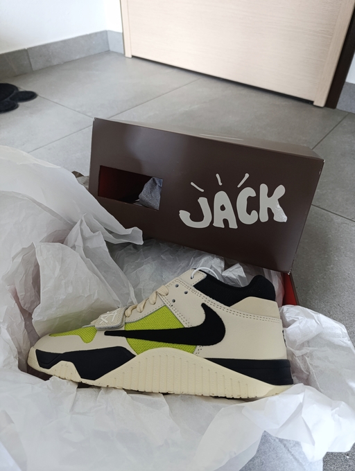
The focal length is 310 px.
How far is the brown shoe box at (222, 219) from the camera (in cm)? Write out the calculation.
Edge pixels: (89, 183), (304, 225)
Actual span ≈ 38.7 cm
Span in the image = √((304 - 89)² + (225 - 183)²) = 219 px
Depth = focal length · actual span / span in the image = 310 · 38.7 / 219 = 54.8 cm
